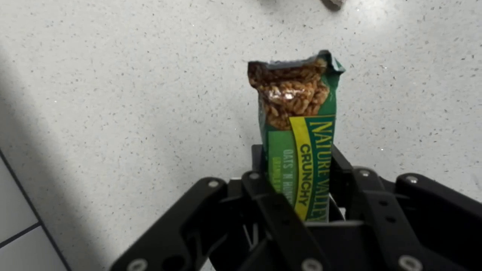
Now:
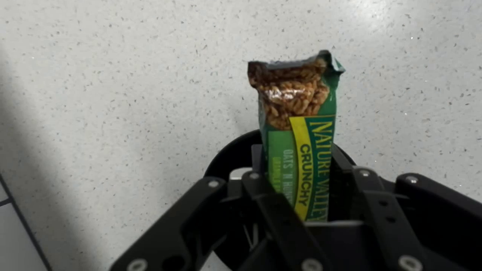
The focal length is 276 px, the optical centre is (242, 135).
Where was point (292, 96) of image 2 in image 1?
moved
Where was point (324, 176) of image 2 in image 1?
on the gripper
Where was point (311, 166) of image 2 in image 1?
moved
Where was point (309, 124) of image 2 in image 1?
moved
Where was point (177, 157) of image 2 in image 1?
[182, 187]
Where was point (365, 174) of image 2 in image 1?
on the gripper
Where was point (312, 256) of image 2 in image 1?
on the gripper
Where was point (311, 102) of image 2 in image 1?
moved
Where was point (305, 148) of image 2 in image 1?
moved
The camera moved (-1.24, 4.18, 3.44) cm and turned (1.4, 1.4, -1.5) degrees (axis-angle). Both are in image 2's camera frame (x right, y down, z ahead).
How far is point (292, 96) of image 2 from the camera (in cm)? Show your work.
Same point in image 1: it moved, so can't triangulate
Depth by eye: about 14.2 cm
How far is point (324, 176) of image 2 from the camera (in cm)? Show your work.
Same point in image 1: it moves with the camera, so can't triangulate
Depth by eye: about 14.9 cm
